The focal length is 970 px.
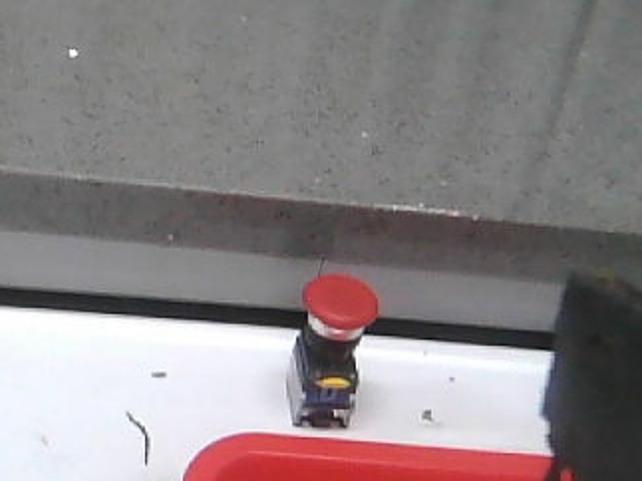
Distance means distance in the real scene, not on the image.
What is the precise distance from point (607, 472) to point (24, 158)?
472 mm

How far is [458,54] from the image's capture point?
74.0cm

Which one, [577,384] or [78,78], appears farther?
[78,78]

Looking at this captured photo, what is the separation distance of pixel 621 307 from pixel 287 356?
0.491 m

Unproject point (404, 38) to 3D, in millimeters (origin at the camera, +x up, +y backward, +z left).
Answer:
(156, -752, -65)

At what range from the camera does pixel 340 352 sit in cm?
51.1

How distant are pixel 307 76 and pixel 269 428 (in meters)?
0.251

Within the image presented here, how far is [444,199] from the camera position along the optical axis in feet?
1.849

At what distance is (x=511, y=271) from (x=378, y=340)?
0.090 meters

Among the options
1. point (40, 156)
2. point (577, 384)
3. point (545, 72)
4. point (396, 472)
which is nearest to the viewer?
point (577, 384)

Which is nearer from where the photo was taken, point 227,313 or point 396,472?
point 396,472

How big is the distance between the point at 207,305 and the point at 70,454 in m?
0.137

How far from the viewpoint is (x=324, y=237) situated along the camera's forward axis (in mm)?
557

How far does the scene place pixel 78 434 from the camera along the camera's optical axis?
503mm

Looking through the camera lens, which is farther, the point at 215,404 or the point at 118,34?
the point at 118,34

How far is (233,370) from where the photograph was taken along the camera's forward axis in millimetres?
560

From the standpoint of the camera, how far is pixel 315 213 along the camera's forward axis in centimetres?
54.5

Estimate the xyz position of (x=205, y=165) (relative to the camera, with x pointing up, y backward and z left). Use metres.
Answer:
(0.042, -0.549, 0.065)

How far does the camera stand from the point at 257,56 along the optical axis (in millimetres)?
680

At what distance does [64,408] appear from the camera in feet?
1.687

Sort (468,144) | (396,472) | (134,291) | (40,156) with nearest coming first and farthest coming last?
(396,472) → (40,156) → (134,291) → (468,144)

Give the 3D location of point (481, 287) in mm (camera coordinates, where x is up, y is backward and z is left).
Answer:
(-26, -588, -93)

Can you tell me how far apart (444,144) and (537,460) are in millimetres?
203
